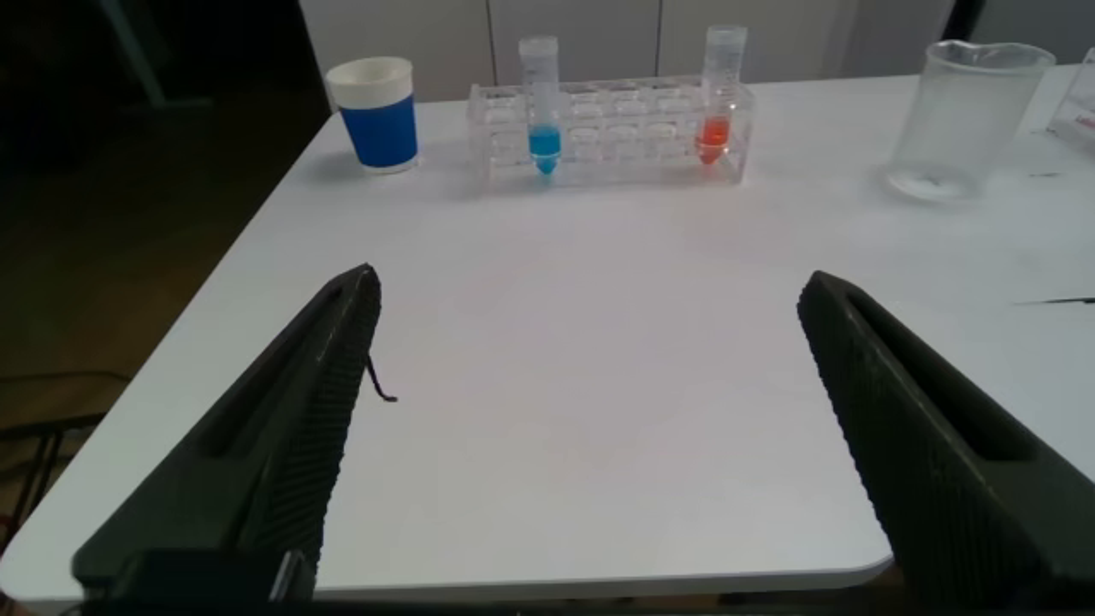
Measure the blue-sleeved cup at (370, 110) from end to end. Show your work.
Actual span: about 10.6 cm
Endpoints: (367, 59), (375, 172)
Span in the image = sqrt((375 - 367)^2 + (172 - 59)^2) = 113 px
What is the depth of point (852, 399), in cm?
9.6
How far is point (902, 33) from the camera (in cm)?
118.6
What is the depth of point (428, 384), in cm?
33.3
